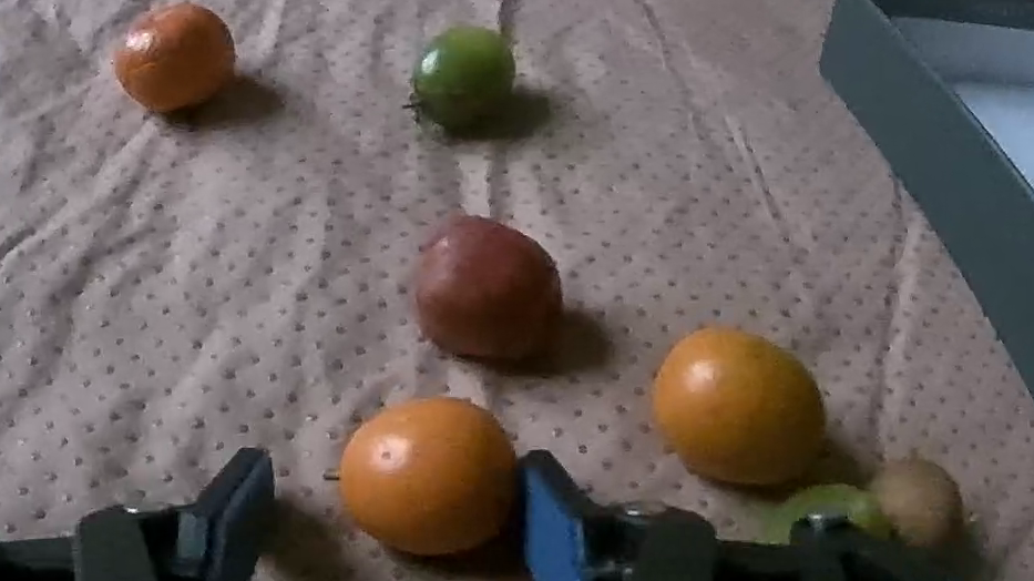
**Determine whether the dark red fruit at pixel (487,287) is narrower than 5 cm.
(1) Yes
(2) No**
1

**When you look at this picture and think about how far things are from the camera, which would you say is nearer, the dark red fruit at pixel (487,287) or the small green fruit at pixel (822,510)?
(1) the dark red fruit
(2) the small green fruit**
2

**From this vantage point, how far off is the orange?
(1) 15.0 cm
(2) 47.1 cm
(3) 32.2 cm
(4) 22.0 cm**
1

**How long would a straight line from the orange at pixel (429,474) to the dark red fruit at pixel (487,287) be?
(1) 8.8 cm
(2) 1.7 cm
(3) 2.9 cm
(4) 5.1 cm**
4

